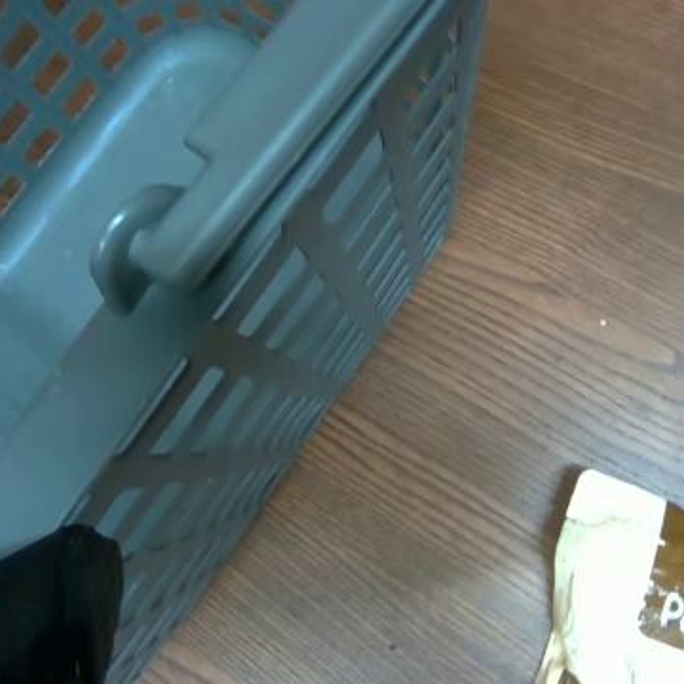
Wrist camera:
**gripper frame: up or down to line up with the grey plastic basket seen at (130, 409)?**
up

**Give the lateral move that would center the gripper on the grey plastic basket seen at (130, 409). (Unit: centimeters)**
left 4.1 centimeters

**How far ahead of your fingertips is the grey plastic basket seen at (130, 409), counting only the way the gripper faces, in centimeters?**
0.9 centimeters

